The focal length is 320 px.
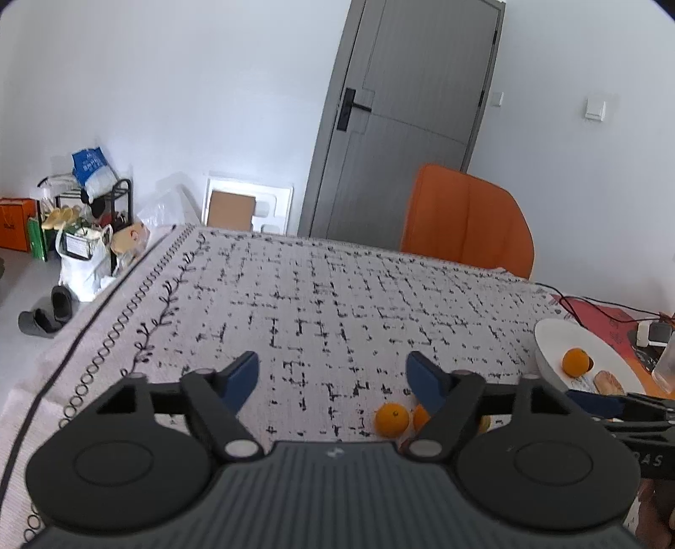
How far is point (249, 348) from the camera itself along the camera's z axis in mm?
247

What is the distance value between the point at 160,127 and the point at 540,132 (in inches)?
73.64

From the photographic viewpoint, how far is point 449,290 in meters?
0.43

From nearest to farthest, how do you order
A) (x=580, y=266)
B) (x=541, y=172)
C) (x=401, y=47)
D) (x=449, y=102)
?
(x=580, y=266), (x=541, y=172), (x=401, y=47), (x=449, y=102)

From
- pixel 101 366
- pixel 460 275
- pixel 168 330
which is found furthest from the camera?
pixel 460 275

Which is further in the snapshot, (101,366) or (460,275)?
(460,275)

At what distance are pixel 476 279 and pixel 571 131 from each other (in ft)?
3.28

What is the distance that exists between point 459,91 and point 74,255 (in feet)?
7.25

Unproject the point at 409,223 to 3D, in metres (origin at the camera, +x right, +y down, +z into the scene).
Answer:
(0.169, -0.133, 0.689)

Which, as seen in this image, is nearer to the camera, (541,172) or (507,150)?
(541,172)

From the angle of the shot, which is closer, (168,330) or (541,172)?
(168,330)

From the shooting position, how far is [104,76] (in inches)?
42.83

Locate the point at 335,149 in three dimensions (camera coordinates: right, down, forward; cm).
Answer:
(0.2, -68.8, 152.9)

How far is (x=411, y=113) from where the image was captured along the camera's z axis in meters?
1.48

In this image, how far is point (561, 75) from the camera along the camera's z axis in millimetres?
868

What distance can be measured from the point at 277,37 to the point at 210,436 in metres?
1.71

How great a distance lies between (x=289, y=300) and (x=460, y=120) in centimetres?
169.7

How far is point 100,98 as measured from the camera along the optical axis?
1.15 m

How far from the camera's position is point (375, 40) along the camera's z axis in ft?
4.10

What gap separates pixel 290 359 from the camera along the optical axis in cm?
24.7

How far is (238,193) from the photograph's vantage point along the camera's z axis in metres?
1.55

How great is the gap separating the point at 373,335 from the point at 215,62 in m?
1.61

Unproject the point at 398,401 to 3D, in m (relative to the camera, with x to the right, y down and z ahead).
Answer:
(0.051, 0.095, 0.234)
